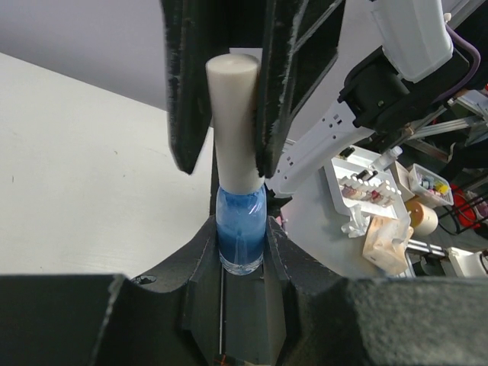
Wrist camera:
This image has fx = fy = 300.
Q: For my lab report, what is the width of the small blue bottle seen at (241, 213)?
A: About 0.019 meters.
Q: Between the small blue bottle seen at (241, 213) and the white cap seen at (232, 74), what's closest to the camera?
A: It looks like the white cap is nearer.
